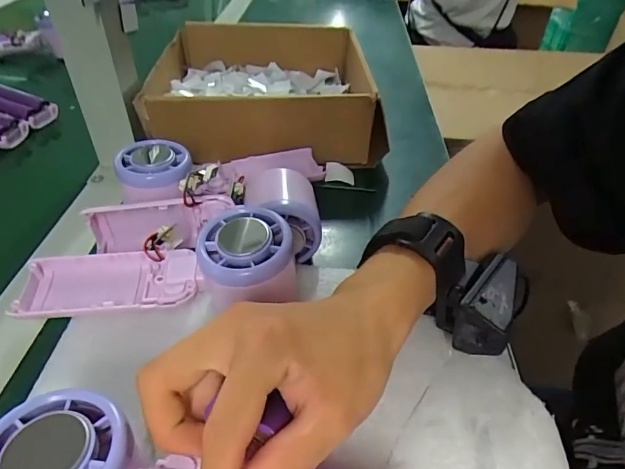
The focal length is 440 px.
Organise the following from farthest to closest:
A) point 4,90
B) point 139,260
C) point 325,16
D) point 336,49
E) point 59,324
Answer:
point 325,16, point 336,49, point 4,90, point 139,260, point 59,324

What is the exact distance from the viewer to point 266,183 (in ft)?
1.255

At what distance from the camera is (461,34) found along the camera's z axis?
3.643 ft

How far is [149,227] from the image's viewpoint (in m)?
0.329

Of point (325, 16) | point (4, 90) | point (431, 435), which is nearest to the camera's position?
point (431, 435)

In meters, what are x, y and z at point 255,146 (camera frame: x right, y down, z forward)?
(-0.052, -0.080, 0.400)

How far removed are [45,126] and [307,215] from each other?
34.7 centimetres

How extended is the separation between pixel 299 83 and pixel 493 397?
0.406m

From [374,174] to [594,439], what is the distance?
0.271 meters

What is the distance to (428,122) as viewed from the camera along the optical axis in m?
0.498

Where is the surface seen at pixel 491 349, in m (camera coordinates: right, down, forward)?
(0.099, 0.063, 0.241)

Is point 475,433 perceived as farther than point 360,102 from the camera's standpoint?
No

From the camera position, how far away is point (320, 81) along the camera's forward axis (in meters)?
0.536

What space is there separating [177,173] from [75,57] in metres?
0.134

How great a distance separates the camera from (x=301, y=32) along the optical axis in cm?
53.9

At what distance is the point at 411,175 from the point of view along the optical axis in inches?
16.64

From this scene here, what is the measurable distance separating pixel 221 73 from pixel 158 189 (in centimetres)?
24.8

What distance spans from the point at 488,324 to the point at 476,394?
0.142 ft

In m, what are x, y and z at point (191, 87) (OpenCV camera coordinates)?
(-0.131, -0.160, 0.475)

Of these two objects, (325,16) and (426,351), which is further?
(325,16)

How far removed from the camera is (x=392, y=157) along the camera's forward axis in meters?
0.434

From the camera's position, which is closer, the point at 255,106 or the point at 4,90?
the point at 255,106

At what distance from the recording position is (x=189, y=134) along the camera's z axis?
385mm
